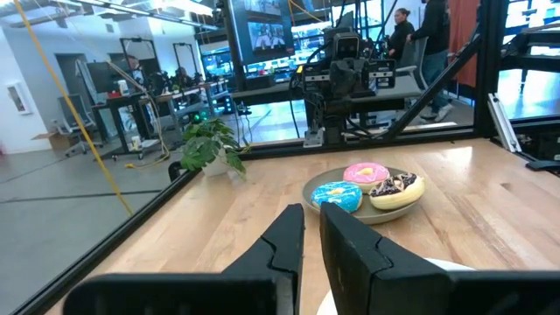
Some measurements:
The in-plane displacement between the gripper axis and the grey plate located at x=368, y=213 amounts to 12.2 centimetres right and 17.1 centimetres down.
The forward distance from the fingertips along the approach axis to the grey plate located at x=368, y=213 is 28.5 centimetres.
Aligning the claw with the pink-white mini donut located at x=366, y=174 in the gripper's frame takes 13.6 centimetres right and 13.8 centimetres down.
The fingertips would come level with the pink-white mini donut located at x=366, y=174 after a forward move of 36.3 centimetres.
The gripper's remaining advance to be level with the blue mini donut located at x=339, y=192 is 31.7 centimetres.
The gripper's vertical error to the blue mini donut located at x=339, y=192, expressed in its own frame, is 15.1 centimetres down.
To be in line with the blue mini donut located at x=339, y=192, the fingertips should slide 8.0 centimetres right.
